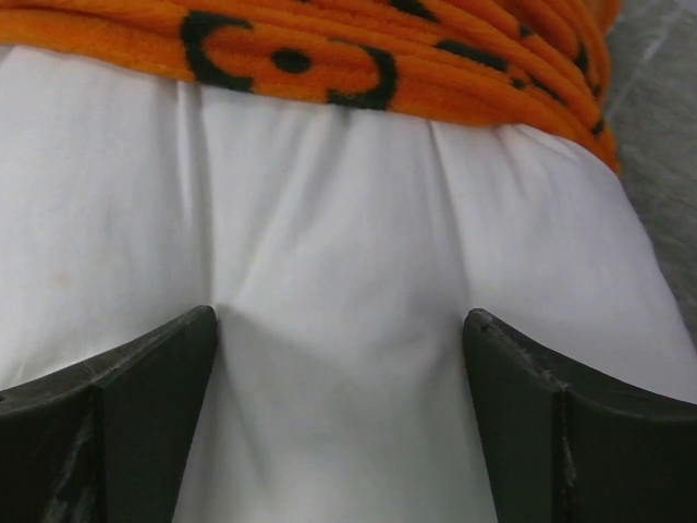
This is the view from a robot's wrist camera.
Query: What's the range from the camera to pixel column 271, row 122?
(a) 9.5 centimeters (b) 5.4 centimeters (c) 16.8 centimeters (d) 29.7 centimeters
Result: c
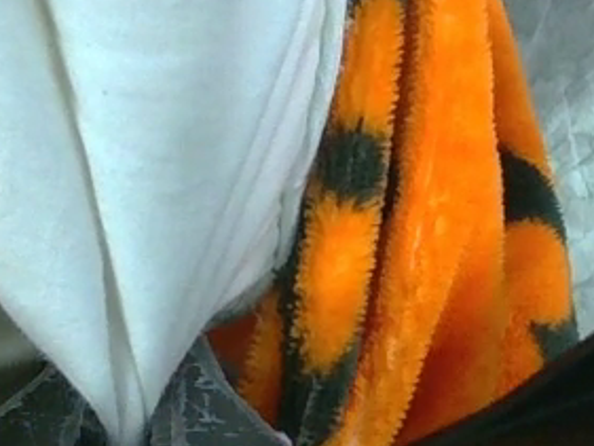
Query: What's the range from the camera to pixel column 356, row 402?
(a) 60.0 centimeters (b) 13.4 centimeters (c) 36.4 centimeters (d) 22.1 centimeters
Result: b
